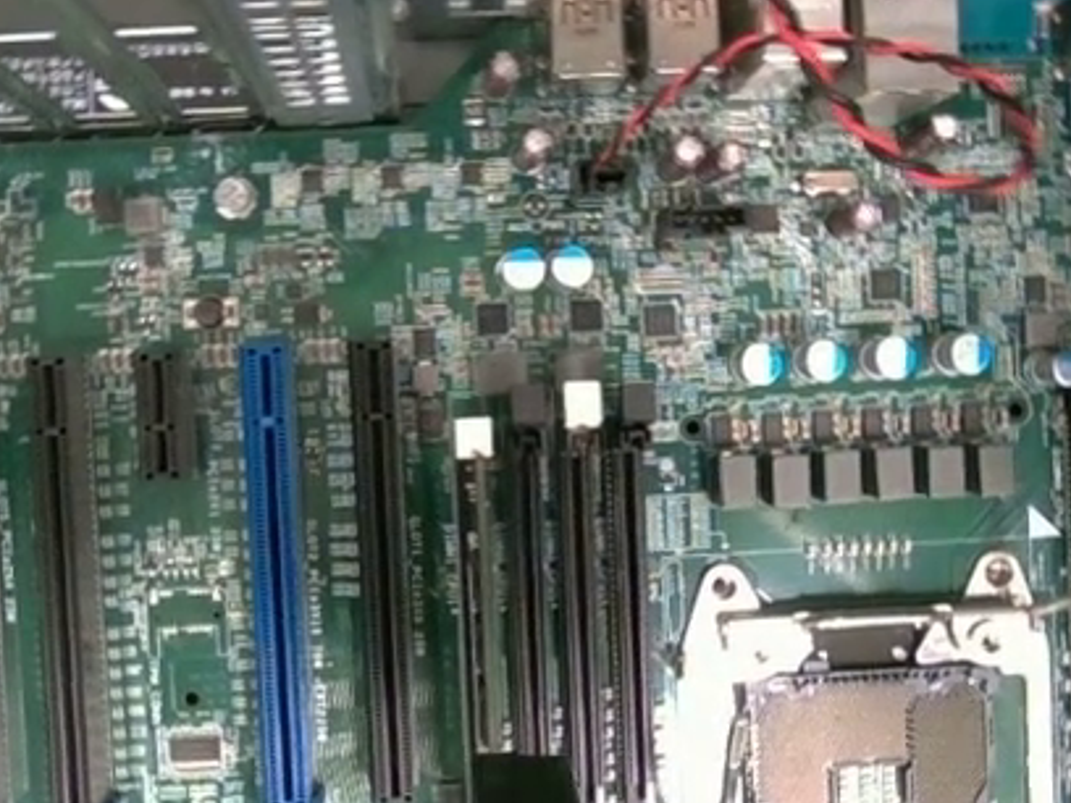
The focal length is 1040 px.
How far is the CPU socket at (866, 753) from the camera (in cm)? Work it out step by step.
Real span ≈ 8.1 cm
Opposite edges: (662, 753), (1053, 753)
Span in pixels = 1053 - 662 = 391 px
Depth = focal length · real span / span in pixels = 1040 · 8.1 / 391 = 21.5 cm
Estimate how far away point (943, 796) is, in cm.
20.8
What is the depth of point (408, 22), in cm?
18.9
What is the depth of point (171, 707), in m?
0.206
